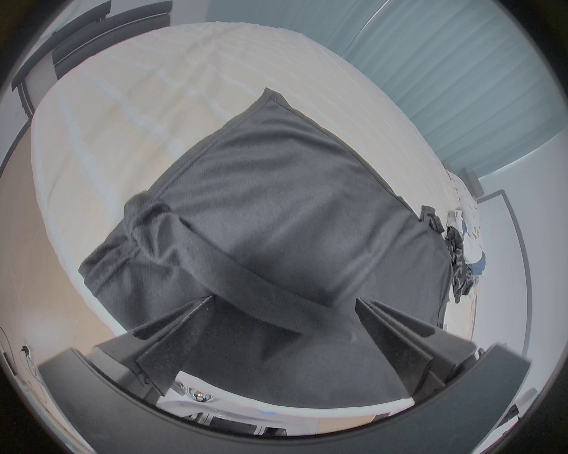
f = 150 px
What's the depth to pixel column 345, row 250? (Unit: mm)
About 158 millimetres from the camera.
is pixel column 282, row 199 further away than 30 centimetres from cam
No.
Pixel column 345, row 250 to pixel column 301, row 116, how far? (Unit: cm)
That's roughly 19.4 centimetres.
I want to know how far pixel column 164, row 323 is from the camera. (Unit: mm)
It's roughly 53 millimetres from the lens.
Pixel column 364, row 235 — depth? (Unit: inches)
The camera is 7.0 inches from pixel column 364, row 235.
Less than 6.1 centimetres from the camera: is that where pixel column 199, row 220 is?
No.
